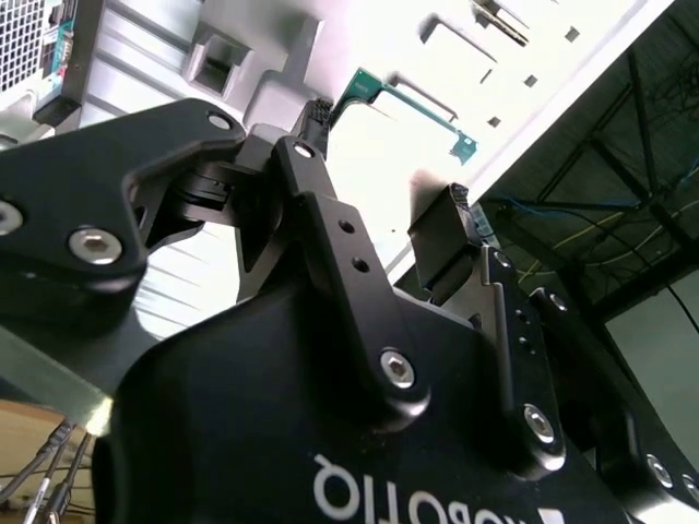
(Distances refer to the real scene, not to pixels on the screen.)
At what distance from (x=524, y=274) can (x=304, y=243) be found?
1.628 m

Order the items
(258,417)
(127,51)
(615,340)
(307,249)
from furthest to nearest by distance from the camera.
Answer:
(615,340) → (127,51) → (307,249) → (258,417)

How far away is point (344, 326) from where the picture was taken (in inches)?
2.83

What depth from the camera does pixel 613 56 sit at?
324 millimetres

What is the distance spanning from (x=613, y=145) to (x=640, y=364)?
0.630 metres

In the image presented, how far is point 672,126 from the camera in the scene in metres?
1.239

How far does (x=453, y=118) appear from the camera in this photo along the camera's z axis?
0.342 meters

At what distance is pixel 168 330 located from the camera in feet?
1.809

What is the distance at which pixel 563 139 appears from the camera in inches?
49.02

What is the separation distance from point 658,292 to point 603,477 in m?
1.376

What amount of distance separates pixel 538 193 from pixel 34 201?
147.5 cm

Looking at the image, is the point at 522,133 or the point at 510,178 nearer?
the point at 522,133

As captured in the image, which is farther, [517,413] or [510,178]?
[510,178]

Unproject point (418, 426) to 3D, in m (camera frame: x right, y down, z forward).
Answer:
(0.012, 0.028, 0.072)

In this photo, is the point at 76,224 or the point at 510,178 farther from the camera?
the point at 510,178

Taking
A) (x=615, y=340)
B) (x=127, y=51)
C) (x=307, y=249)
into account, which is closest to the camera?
(x=307, y=249)

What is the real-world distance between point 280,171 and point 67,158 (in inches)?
1.77

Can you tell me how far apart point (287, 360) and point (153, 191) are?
0.147ft

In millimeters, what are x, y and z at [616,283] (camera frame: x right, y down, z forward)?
(1026, 87, 1634)

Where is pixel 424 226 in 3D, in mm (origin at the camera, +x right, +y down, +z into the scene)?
(29, -13, 163)

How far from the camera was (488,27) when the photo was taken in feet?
0.946

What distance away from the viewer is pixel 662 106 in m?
1.203

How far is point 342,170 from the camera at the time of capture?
14.6 cm
